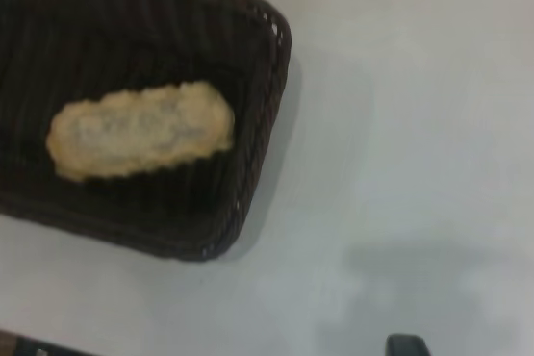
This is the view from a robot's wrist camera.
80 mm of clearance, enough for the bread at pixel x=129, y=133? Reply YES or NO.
YES

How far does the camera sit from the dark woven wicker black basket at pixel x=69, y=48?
Estimated at 516 mm.

